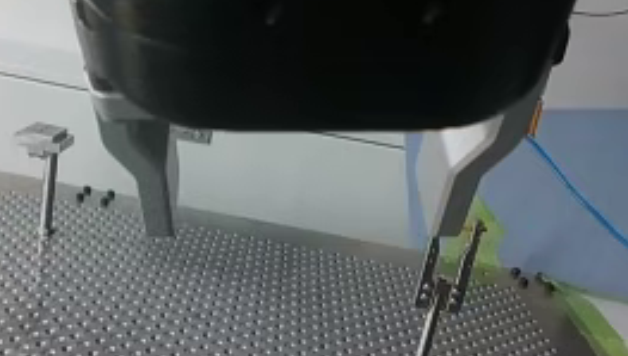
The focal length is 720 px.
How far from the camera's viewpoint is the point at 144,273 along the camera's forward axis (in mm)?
679

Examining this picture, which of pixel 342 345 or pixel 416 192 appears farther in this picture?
pixel 416 192

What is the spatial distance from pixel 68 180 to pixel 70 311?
81.2 centimetres

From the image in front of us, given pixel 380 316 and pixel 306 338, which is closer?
pixel 306 338

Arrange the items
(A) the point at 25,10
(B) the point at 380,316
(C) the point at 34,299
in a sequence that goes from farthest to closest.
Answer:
(A) the point at 25,10, (B) the point at 380,316, (C) the point at 34,299

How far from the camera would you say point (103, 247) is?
71.9 cm

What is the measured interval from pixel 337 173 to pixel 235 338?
765mm

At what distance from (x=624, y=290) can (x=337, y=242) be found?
44.2 cm

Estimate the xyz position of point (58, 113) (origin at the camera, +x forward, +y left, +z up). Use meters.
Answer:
(1.305, 0.470, 0.119)

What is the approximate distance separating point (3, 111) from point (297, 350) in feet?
3.07

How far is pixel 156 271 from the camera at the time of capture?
69.2cm

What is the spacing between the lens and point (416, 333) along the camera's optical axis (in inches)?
26.92

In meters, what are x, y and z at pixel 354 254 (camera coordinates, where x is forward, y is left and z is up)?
(0.848, -0.047, -0.089)

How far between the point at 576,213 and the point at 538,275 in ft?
1.00

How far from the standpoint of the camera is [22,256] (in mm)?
660

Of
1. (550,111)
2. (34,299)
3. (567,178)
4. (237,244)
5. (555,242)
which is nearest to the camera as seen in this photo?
(34,299)

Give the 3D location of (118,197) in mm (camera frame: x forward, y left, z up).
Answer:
(865, 238, -23)

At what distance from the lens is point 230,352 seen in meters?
0.58

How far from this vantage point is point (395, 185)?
4.433 ft

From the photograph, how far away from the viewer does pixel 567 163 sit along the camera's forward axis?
4.101 feet

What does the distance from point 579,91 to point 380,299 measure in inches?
36.42

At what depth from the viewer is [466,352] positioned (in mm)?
669

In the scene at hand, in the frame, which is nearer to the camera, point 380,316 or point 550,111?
point 380,316
